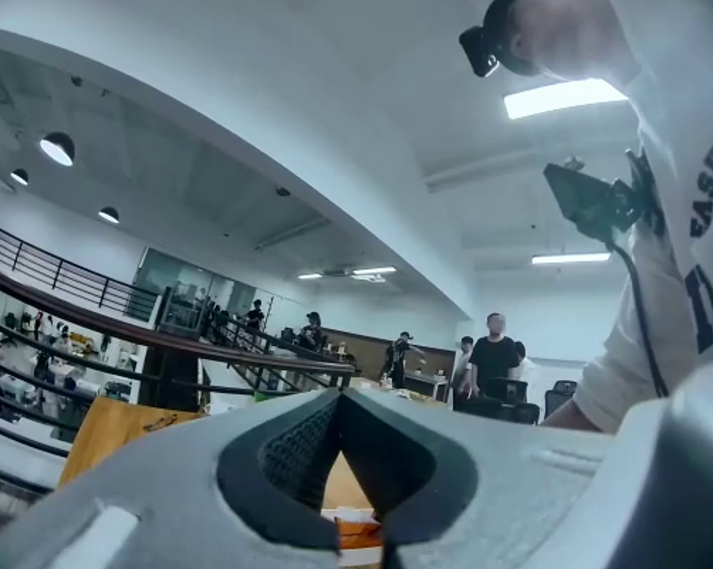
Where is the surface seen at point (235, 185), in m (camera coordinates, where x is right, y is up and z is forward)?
(-2.477, 2.063, 3.802)

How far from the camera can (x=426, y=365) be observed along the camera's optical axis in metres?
4.89

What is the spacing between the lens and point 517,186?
244.3 centimetres

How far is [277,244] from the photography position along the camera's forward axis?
6.06m

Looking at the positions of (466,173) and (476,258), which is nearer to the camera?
(466,173)

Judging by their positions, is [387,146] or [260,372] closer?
[387,146]

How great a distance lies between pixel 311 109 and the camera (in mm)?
1427

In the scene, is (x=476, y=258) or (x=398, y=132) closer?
(x=398, y=132)

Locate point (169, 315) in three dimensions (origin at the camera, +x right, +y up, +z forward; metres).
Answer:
(-5.572, -0.941, 5.106)

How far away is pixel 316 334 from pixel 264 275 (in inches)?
146.36

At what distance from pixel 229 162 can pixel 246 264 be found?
140.42 inches

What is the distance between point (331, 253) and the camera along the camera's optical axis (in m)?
5.94

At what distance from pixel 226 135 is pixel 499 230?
4.04 m

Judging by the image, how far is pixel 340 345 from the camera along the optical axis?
671.1 centimetres

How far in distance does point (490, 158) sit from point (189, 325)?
8063 mm

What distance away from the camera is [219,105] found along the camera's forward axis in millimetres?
901

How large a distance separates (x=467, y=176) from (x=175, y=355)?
131.61 inches

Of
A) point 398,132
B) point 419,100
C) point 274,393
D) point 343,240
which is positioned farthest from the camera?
point 343,240

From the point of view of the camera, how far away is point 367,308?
6412mm

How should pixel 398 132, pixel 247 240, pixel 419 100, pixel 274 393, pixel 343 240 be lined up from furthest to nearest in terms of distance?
pixel 247 240
pixel 343 240
pixel 398 132
pixel 419 100
pixel 274 393

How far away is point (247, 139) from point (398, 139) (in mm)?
1974

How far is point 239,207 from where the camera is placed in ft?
15.15

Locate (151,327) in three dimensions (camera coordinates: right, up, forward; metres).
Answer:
(-4.576, -0.961, 3.591)
